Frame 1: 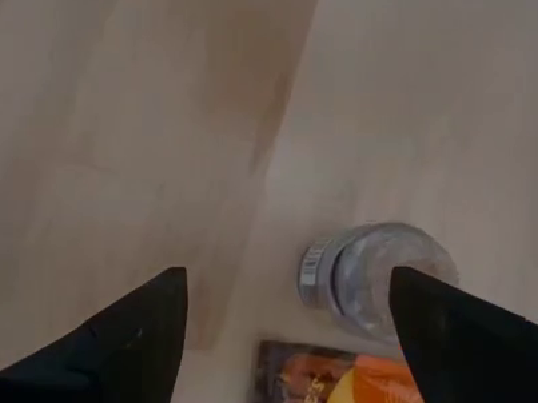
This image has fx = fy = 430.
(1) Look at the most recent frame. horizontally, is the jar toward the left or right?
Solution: right
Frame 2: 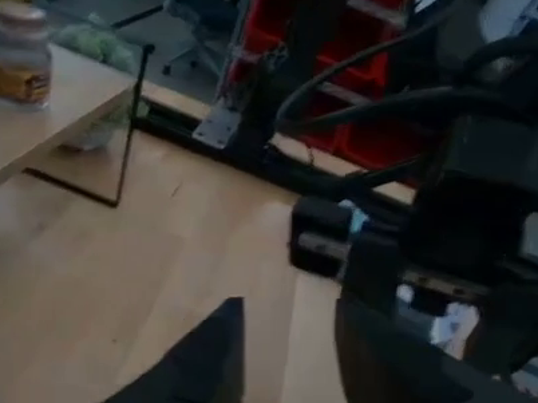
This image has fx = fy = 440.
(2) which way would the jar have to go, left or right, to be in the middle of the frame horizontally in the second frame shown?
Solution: right
